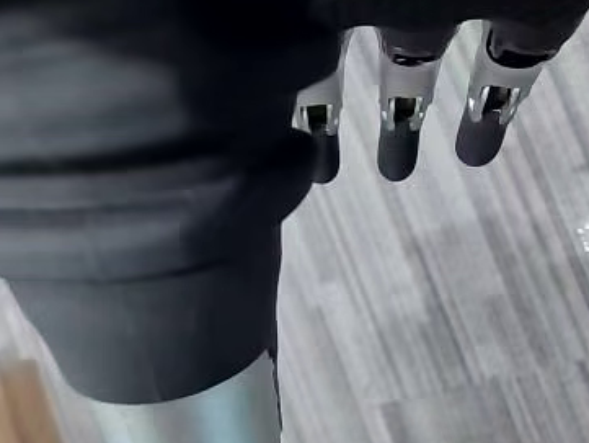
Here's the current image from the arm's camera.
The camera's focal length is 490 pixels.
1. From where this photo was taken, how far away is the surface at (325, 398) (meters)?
about 0.773 m
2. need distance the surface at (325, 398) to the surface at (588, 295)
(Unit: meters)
about 0.416 m
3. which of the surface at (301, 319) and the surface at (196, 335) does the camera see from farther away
the surface at (301, 319)
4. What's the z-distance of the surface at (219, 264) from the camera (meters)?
about 0.062 m
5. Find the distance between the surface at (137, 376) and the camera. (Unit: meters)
about 0.065 m
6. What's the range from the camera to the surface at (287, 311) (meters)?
about 0.810 m
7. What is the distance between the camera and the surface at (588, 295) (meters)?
about 0.548 m
